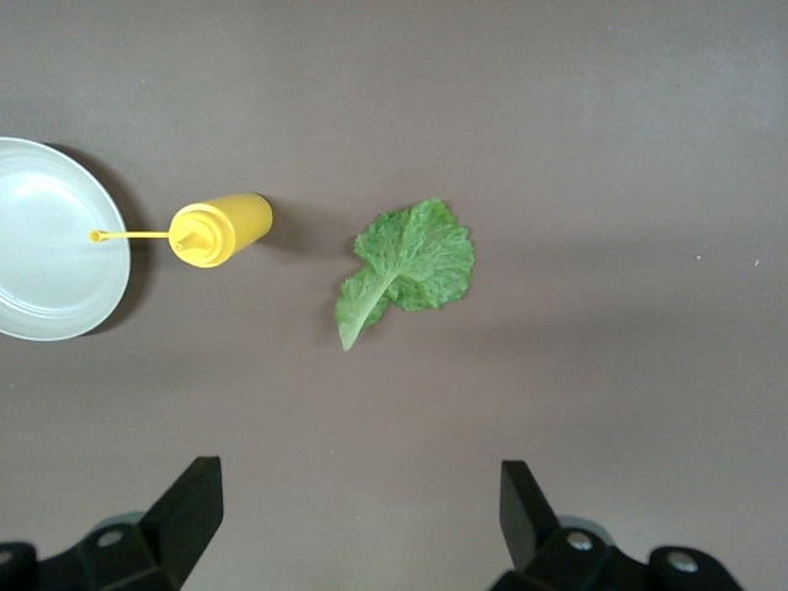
Move the jaws to point at the leaf @ x=416, y=253: how far each way? 3.4 cm right and 6.7 cm up.
How far is the leaf @ x=416, y=253 in front of your fingers, counting only the direction they point? 32.5 cm.
